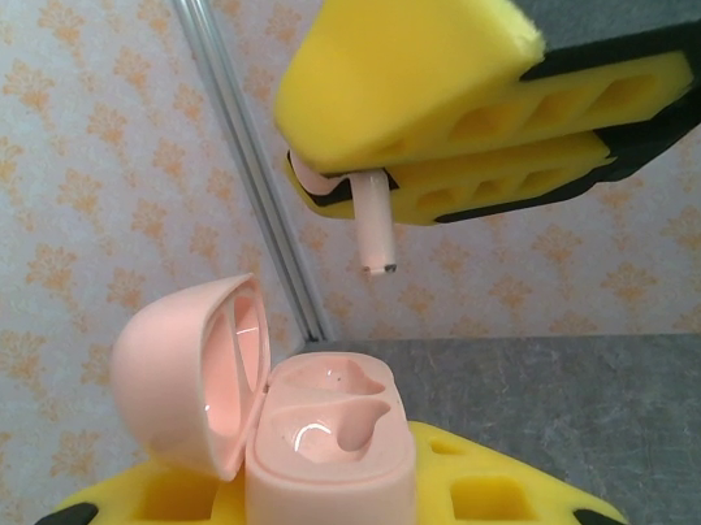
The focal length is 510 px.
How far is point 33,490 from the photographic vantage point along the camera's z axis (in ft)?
1.608

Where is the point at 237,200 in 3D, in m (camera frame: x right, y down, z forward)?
(-0.175, -0.095, 0.783)

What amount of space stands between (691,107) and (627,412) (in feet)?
1.508

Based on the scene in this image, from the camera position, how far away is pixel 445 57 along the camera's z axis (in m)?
0.070

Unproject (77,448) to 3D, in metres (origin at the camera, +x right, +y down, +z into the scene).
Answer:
(-0.293, 0.200, 0.531)

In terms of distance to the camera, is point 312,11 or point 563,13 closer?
point 563,13

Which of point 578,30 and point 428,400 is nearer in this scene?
point 578,30

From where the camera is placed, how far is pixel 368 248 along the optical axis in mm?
89

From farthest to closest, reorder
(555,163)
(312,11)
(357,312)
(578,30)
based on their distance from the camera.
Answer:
(357,312), (312,11), (555,163), (578,30)

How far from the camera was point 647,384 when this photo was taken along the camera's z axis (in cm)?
51.7

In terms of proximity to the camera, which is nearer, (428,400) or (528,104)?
(528,104)

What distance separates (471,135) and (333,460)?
5.4 cm

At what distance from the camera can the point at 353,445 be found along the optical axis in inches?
2.59

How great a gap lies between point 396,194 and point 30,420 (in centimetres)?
54.2

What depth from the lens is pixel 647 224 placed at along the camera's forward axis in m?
0.599

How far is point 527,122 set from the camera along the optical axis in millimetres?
86

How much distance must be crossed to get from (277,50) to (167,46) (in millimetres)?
154

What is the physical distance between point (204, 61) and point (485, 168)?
730 millimetres

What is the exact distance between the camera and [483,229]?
0.691 meters

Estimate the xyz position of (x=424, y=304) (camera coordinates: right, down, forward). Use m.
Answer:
(0.112, 0.064, 0.782)

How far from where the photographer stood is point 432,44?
0.071m

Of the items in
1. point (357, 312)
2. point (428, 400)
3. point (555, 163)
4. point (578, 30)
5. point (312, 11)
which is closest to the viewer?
point (578, 30)

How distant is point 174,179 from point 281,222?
19.0 cm
